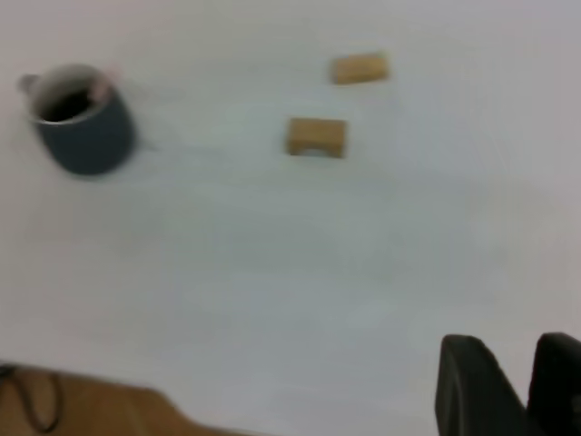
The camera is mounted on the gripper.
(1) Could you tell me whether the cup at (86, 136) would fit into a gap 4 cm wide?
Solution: no
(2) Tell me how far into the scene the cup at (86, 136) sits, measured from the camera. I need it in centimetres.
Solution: 54.0 cm
